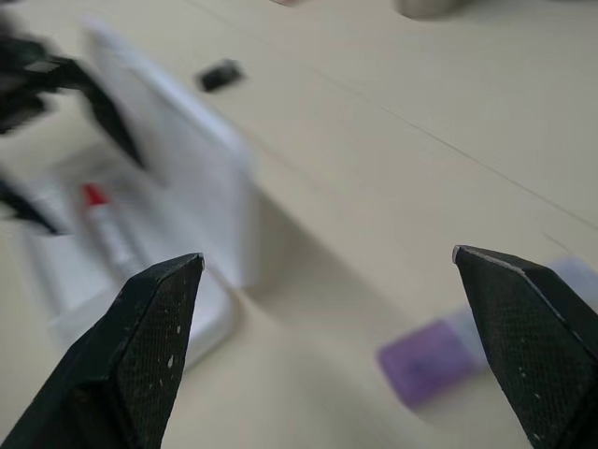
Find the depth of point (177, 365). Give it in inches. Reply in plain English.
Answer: Relative to the camera, point (177, 365) sits at a depth of 3.2 inches.
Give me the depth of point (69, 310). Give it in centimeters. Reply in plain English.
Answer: The distance from the camera to point (69, 310) is 21.8 centimeters.
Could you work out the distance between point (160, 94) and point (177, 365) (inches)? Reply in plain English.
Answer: The actual distance between point (160, 94) and point (177, 365) is close to 5.5 inches.
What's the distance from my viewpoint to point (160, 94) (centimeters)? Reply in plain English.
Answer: In this image, the depth of point (160, 94) is roughly 17.5 centimeters.
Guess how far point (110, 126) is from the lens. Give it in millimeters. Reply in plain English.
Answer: The range from the camera to point (110, 126) is 237 millimeters.
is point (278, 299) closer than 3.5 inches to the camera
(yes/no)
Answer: no
